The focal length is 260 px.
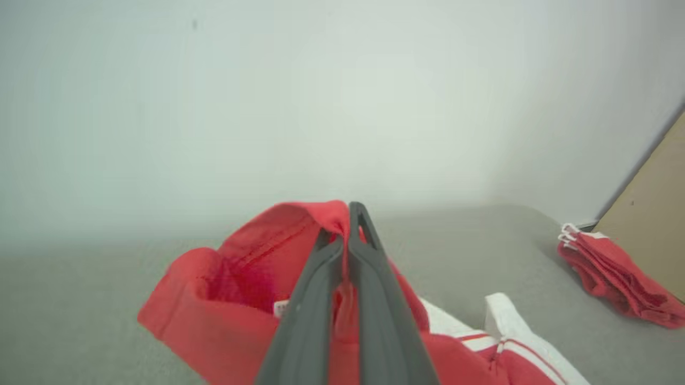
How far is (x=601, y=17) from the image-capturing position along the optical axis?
1.637 feet

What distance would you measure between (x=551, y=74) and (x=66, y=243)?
995 millimetres

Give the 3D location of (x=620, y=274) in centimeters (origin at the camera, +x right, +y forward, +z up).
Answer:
(37.6, 32.4, -9.6)

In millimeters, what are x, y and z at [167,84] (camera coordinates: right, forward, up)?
(-238, 353, 164)

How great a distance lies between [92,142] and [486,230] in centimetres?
62.2

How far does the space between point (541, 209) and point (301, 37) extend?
905 millimetres

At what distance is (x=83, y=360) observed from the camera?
0.192 metres

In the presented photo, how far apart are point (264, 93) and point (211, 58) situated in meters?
0.083

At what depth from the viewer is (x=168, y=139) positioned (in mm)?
391

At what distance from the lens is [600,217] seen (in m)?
1.048

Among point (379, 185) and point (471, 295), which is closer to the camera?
point (471, 295)

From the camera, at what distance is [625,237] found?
971 mm

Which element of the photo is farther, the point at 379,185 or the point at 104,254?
the point at 379,185

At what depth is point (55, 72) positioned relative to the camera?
30.5 centimetres

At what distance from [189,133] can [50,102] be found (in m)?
0.168

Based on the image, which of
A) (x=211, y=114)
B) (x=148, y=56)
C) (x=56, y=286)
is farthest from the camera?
(x=211, y=114)

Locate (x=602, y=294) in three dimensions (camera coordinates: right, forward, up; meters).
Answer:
(0.356, 0.330, -0.126)

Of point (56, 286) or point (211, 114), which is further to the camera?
point (211, 114)

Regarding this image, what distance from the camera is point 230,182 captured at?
45.8 centimetres

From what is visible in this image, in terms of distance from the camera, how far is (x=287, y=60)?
0.383 metres

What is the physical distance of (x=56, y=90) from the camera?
31.5 centimetres

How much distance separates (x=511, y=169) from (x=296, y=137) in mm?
582

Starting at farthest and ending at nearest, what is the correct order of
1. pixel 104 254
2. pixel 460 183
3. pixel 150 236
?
pixel 460 183 > pixel 150 236 > pixel 104 254
